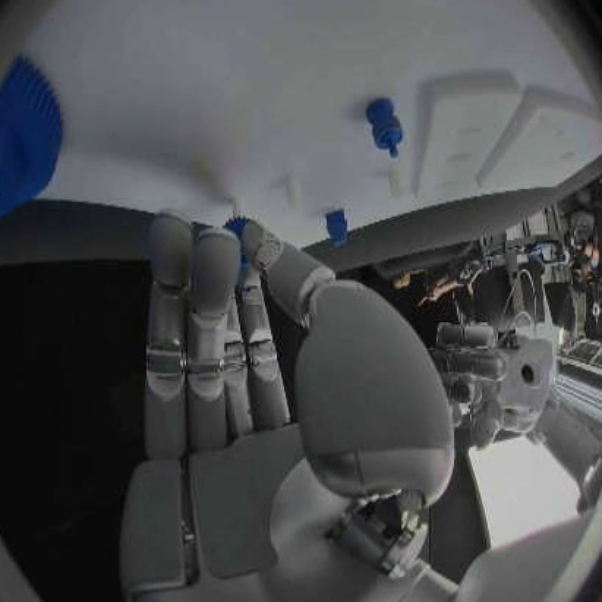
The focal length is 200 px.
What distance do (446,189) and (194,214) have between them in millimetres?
222

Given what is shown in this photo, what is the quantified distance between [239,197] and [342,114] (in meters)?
0.079

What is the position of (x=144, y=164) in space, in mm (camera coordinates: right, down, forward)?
(-73, -54, 67)

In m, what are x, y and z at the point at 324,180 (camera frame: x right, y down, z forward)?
(0.017, -0.068, 0.130)

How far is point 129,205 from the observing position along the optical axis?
0.285 ft

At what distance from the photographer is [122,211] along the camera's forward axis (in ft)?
0.322

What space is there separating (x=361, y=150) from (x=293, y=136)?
0.042 meters

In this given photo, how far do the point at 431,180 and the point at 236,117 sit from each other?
0.151 metres

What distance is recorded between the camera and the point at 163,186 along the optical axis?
87 mm

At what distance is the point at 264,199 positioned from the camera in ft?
0.449

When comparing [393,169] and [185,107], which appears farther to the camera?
[393,169]

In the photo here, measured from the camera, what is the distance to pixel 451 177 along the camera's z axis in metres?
0.128

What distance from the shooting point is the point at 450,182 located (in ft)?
0.444

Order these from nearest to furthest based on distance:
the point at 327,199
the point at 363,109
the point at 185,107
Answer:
the point at 185,107
the point at 363,109
the point at 327,199

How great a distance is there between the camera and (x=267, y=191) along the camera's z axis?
12.7cm

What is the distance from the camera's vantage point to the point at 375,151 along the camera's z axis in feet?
0.338

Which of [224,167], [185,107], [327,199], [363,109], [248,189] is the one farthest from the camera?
[327,199]

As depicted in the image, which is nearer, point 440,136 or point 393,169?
point 440,136

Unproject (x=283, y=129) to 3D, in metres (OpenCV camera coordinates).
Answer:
(-0.007, -0.064, 0.079)

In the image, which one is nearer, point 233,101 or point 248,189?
point 233,101

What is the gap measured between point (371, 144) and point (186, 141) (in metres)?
0.096

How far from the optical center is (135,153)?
0.059 meters
